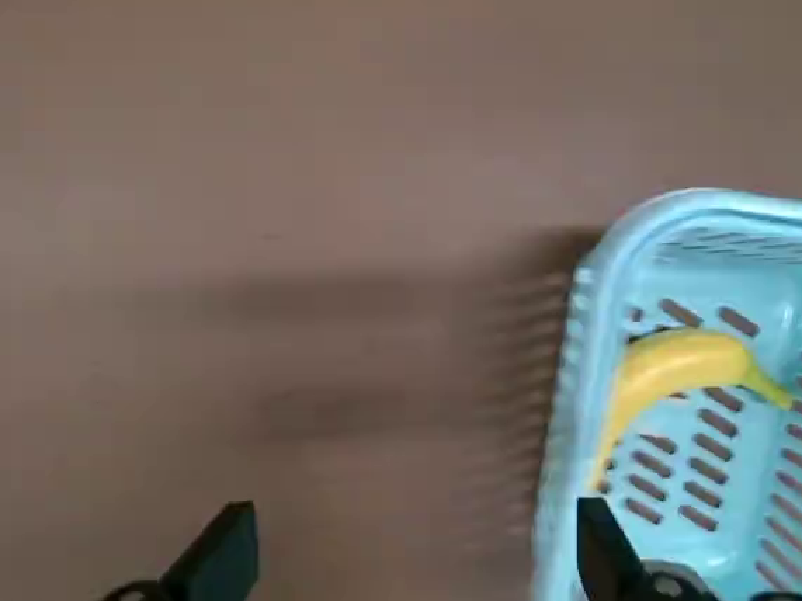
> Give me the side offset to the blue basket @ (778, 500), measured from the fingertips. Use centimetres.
23.0 centimetres right
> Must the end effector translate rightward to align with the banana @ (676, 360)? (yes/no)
yes
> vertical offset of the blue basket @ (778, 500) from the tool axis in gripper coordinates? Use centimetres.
9.7 centimetres down
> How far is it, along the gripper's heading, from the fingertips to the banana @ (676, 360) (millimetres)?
~196 millimetres
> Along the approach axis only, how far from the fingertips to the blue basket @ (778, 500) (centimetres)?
~20.2 centimetres
